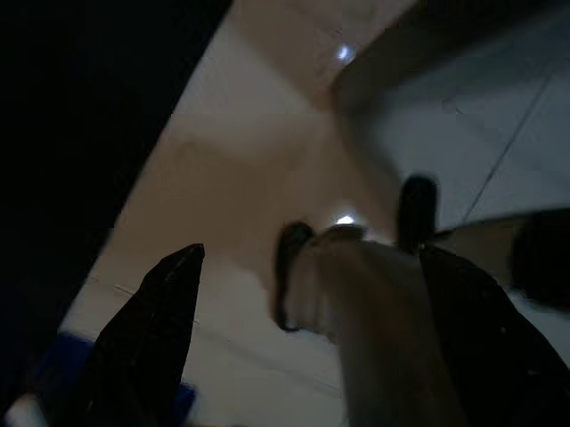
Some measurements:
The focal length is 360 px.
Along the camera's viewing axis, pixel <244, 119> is 0.59 m out.
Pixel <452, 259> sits 0.10 m from the camera.
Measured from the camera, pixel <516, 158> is 0.65 m away.
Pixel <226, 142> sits 0.59 m from the camera.
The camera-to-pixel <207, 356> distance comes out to 0.63 m.
